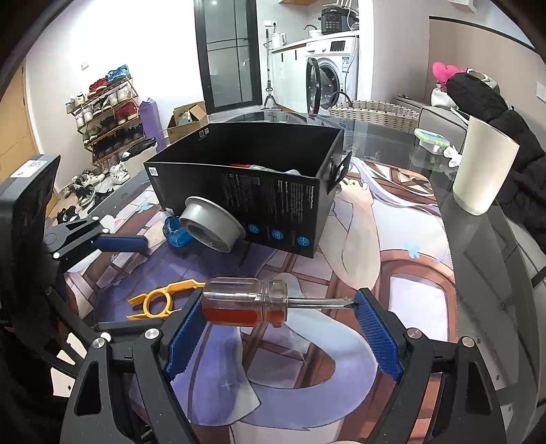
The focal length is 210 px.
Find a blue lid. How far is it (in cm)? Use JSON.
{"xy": [176, 232], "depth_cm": 18.2}
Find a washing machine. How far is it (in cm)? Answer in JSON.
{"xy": [334, 68], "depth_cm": 99.2}
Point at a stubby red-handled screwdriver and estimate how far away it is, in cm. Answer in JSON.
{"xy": [249, 302], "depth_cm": 9.6}
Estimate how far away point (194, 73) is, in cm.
143.9
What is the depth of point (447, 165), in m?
0.32
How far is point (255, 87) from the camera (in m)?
2.26
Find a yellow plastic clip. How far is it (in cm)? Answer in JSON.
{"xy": [160, 301], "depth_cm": 14.6}
